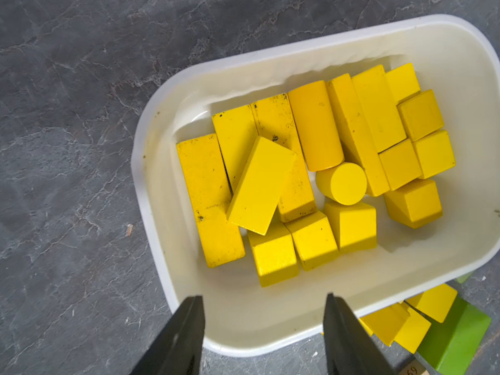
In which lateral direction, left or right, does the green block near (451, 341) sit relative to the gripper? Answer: right
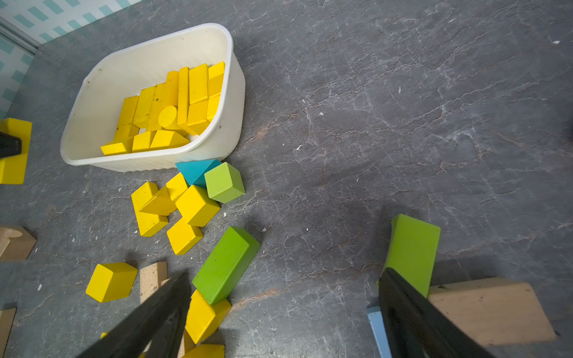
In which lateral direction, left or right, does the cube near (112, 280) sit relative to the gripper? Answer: left
